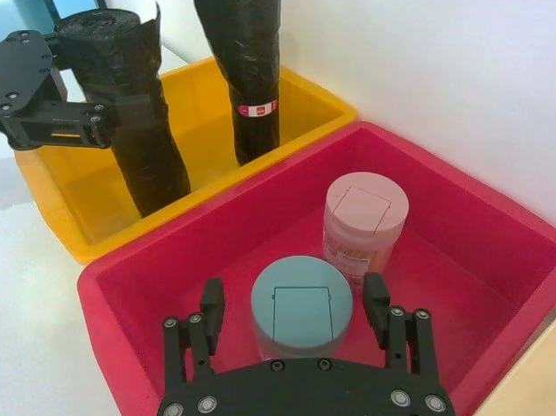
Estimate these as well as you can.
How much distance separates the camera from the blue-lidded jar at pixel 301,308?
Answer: I'd estimate 16.1 cm.
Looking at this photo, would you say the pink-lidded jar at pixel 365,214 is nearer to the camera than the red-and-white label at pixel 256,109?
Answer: Yes
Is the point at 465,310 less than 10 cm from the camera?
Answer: No
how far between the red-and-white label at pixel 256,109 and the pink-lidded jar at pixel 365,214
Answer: Estimated: 13.7 cm.
